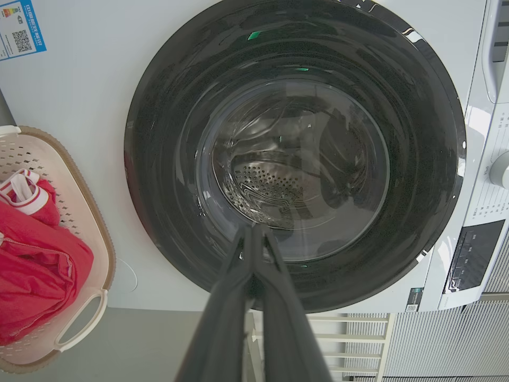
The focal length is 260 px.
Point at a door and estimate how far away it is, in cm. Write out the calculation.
Pixel: (165, 159)
Edge pixels: (125, 156), (465, 156)
Span in pixels = 465 - 125 = 340 px
Physical span ~ 42.2 cm
Depth = focal length * physical span / span in pixels = 260 * 42.2 / 340 = 32.3 cm
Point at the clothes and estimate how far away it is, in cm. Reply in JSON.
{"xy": [1, 260], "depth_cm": 28.8}
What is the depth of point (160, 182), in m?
0.360
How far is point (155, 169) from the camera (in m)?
0.351
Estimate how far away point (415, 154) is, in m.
0.309
